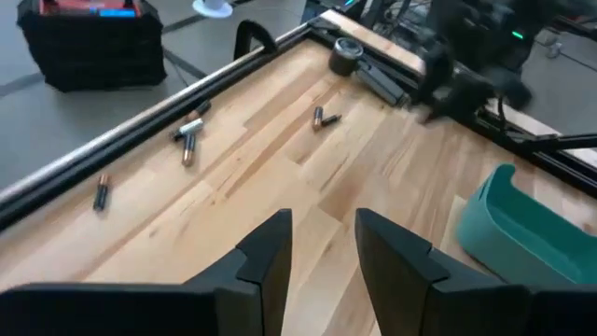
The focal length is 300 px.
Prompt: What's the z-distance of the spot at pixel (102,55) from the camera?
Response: 141.8 cm

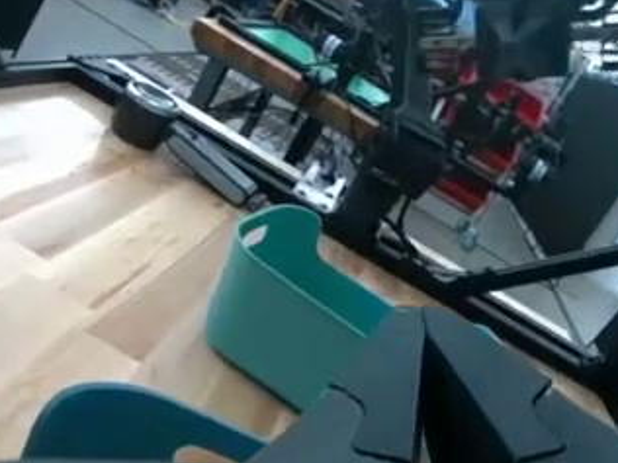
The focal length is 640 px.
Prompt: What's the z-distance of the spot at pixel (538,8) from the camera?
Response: 47.4 cm

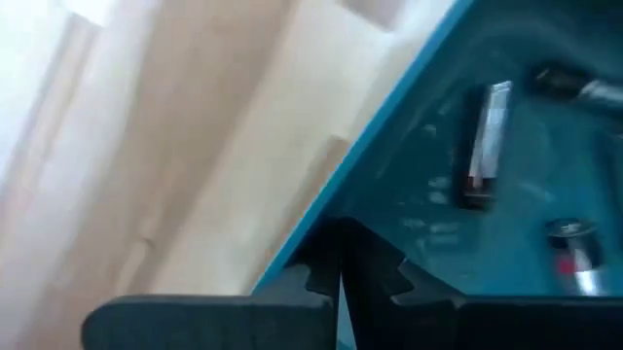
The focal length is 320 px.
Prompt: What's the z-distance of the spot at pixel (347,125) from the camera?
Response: 12.0 cm

